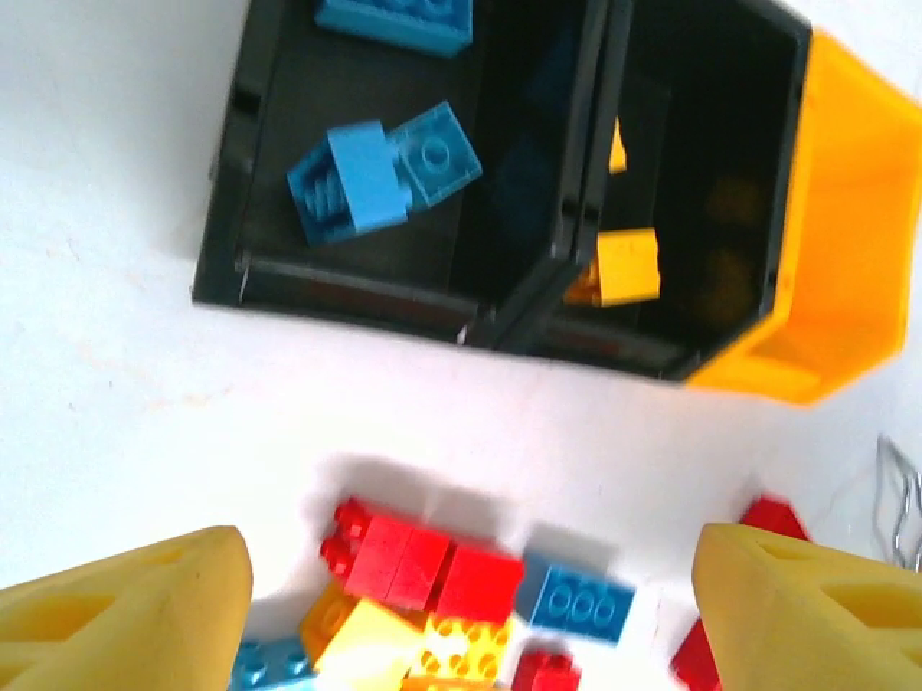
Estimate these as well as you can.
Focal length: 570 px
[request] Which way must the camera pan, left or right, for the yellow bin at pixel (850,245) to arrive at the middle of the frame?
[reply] Right
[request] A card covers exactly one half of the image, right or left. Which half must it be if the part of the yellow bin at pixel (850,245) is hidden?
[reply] Right
